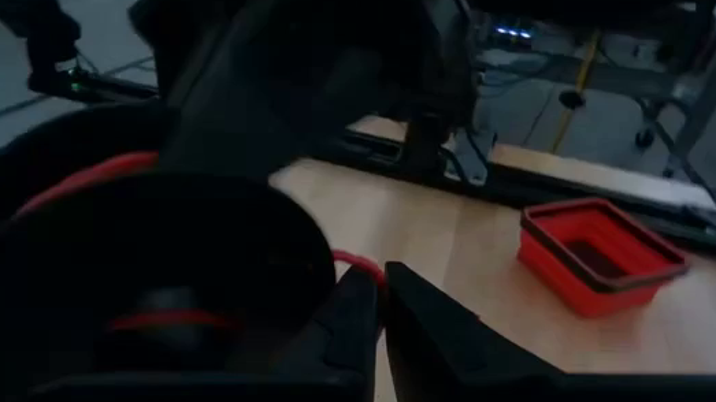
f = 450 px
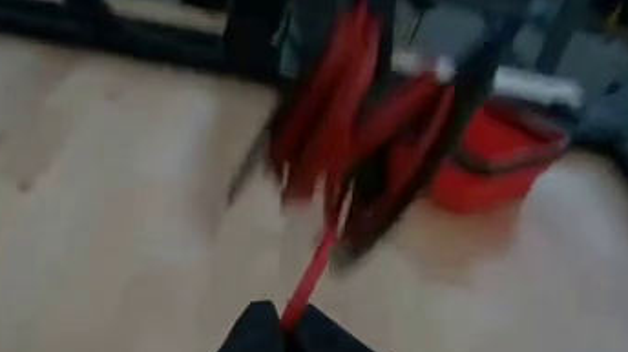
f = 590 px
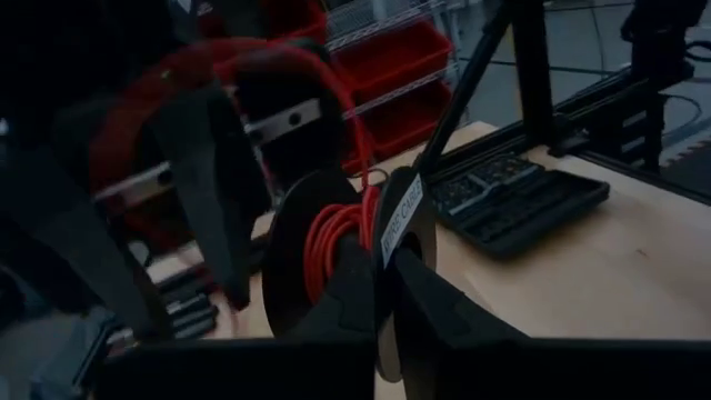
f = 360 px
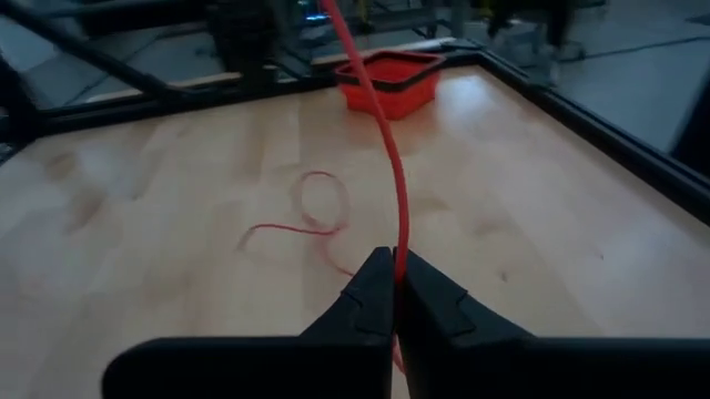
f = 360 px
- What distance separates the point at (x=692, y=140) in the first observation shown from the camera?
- That's 245.8cm.
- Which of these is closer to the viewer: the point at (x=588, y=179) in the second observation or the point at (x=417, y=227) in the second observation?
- The point at (x=417, y=227) in the second observation is nearer the lens.
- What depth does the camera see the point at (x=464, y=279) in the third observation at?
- Close to 39.1cm.
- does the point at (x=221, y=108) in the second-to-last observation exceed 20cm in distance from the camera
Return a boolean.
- False
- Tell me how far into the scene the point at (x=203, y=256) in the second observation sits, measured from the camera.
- Somewhere near 36.5cm.
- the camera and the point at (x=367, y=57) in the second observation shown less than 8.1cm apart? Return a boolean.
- False
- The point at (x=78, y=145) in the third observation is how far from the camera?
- The camera is 12.7cm from the point at (x=78, y=145) in the third observation.
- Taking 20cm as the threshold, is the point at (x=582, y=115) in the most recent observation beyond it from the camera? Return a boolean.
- True
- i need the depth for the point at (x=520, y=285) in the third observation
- About 36.0cm from the camera.
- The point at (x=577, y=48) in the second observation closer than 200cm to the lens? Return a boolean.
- False
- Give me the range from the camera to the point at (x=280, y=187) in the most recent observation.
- The depth is 37.1cm.
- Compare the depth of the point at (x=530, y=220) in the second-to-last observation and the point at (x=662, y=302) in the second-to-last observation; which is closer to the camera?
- The closer one is the point at (x=662, y=302) in the second-to-last observation.
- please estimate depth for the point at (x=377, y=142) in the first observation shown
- Maybe 62.3cm.
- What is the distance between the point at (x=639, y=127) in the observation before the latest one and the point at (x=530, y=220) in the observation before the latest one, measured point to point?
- It comes to 36.1cm.
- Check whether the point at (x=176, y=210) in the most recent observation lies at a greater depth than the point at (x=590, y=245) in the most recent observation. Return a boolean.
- True
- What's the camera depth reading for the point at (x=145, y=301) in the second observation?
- Depth: 31.9cm.
